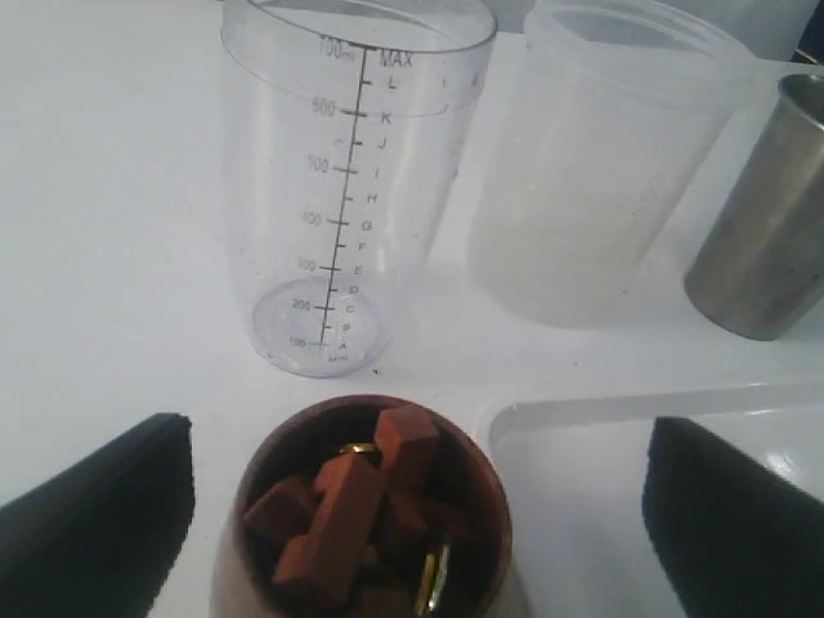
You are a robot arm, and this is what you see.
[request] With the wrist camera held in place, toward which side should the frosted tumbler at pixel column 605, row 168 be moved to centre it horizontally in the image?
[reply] left
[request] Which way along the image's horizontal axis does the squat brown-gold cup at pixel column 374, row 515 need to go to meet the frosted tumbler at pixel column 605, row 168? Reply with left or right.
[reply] right
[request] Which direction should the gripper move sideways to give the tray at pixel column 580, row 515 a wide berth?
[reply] left
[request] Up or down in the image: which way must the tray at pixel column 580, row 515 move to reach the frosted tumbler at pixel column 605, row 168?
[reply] up
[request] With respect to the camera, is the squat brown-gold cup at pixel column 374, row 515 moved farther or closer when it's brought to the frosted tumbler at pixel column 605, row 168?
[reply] farther
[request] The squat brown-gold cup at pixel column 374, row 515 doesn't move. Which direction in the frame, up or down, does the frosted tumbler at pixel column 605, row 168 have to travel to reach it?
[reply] down
